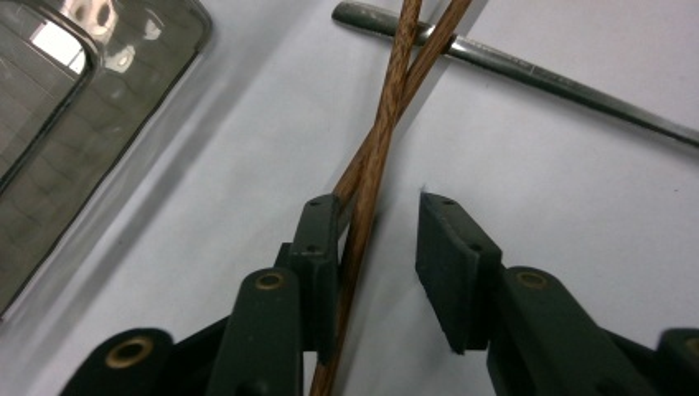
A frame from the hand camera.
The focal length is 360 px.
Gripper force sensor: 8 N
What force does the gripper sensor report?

8 N

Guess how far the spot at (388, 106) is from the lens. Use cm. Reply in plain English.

11.4cm from the camera.

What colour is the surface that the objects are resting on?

White or light grey

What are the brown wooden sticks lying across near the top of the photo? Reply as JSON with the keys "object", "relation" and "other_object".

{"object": "brown wooden sticks", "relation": "on", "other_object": "metal handle"}

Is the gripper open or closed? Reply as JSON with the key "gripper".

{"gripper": "open"}

